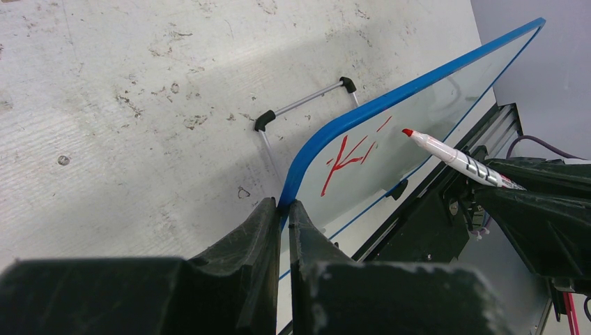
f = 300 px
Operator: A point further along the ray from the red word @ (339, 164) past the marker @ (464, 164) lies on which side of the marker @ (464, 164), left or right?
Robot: Right.
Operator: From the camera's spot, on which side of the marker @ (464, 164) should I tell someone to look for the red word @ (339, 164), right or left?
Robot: Left.
